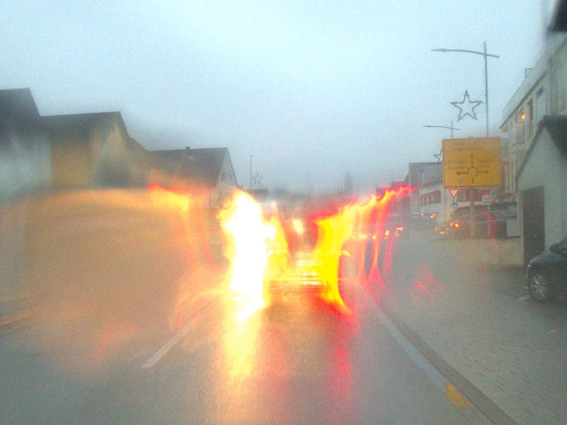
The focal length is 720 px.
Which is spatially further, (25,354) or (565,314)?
(565,314)

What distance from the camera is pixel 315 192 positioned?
43.3ft

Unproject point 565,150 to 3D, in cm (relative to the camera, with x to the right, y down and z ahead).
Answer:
(704, -147, 1797)

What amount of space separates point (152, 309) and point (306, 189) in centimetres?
389

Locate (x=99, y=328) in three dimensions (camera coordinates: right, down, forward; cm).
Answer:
(-293, 176, 1129)

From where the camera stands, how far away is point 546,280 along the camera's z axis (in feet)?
42.0

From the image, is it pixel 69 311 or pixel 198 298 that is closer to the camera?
pixel 69 311

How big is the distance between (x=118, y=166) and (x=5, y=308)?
59780 millimetres

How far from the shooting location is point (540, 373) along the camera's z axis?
7310 mm

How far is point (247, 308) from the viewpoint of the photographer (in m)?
13.2

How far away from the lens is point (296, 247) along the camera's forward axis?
42.9 ft

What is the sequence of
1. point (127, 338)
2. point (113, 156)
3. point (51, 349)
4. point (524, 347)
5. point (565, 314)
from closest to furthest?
1. point (524, 347)
2. point (51, 349)
3. point (127, 338)
4. point (565, 314)
5. point (113, 156)

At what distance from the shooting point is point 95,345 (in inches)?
378

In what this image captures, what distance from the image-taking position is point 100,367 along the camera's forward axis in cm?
805

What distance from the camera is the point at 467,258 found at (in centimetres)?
2205

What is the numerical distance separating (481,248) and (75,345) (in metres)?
15.3

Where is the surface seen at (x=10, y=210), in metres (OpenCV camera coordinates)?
(-21.28, -0.15, 55.57)

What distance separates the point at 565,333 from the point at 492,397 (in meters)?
3.66

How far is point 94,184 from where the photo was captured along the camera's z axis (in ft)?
219

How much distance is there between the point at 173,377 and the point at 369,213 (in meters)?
51.8

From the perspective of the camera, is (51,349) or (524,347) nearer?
(524,347)

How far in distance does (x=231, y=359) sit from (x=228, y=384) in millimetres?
1430

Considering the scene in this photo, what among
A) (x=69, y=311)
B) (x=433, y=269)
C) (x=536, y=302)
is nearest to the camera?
(x=536, y=302)
